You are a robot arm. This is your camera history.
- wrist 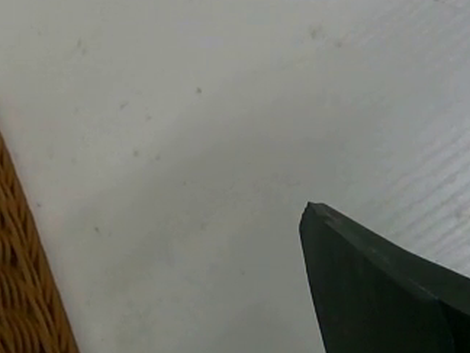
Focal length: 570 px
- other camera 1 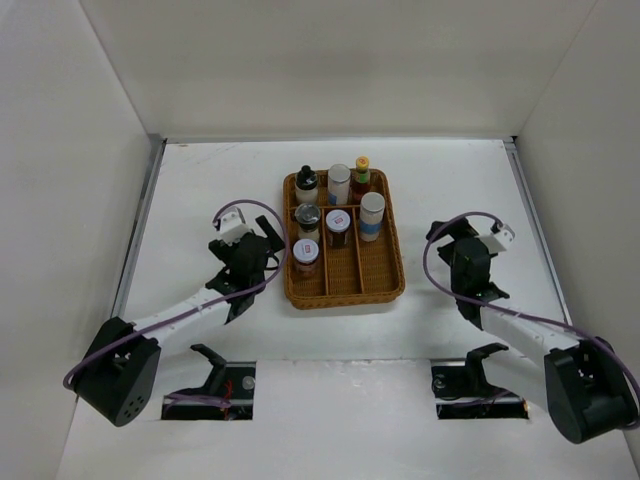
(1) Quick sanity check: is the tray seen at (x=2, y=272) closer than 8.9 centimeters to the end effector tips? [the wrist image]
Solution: No
